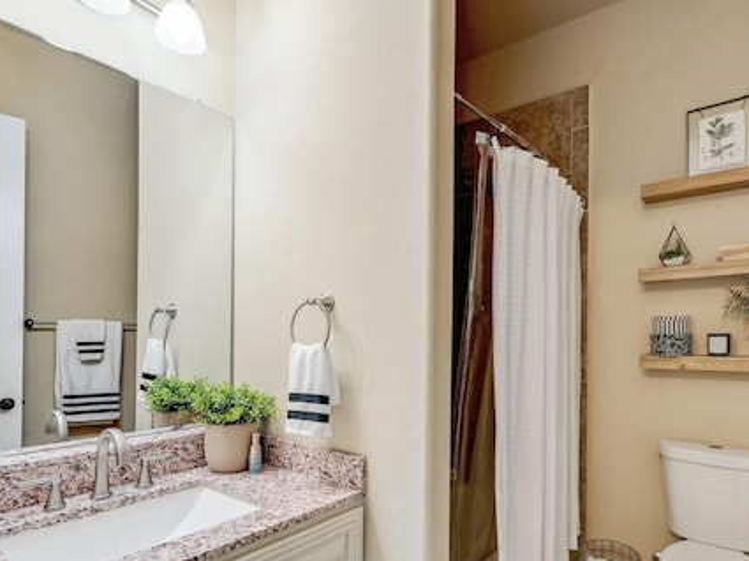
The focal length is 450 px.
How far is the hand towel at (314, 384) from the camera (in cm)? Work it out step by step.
Opposite edges: (315, 343), (310, 436)
Physical span ≈ 25.9 cm
Span in the image = sqrt((315 - 310)^2 + (436 - 343)^2) = 93 px
Distance from the camera = focal length * physical span / span in the image = 450 * 25.9 / 93 = 125.3 cm
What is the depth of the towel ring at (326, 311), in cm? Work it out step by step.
Opposite edges: (323, 295), (323, 346)
Physical span ≈ 15.3 cm
Span in the image = 346 - 295 = 51 px
Distance from the camera = focal length * physical span / span in the image = 450 * 15.3 / 51 = 135.0 cm
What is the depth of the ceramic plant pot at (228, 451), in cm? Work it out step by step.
Opposite edges: (204, 430), (258, 430)
Physical span ≈ 16.8 cm
Span in the image = 258 - 204 = 54 px
Distance from the camera = focal length * physical span / span in the image = 450 * 16.8 / 54 = 140.0 cm
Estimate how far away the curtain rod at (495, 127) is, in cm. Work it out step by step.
Opposite edges: (453, 95), (544, 158)
Physical span ≈ 40.7 cm
Span in the image = sqrt((544 - 453)^2 + (158 - 95)^2) = 111 px
Distance from the camera = focal length * physical span / span in the image = 450 * 40.7 / 111 = 165.0 cm
